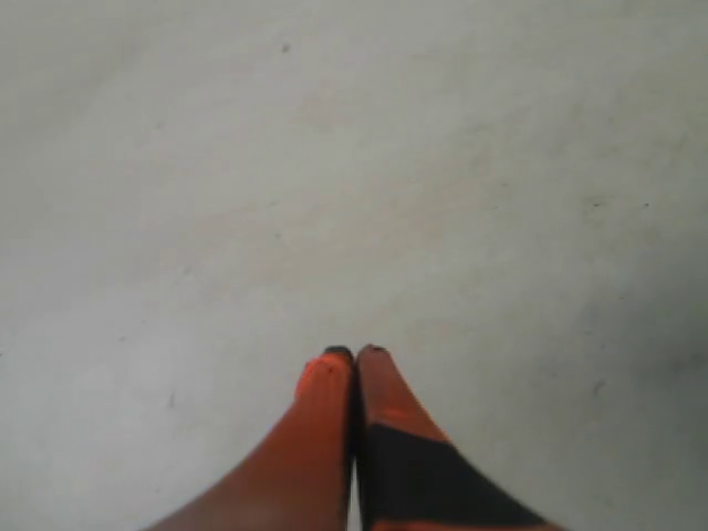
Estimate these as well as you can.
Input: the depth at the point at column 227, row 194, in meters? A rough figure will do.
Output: 0.30
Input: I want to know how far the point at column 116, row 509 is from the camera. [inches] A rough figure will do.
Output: 10
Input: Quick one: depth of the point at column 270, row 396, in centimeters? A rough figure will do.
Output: 27
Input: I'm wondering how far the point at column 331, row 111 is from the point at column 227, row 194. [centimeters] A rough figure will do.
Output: 7
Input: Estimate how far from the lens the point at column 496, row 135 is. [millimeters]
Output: 296
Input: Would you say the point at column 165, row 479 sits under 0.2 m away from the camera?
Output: No
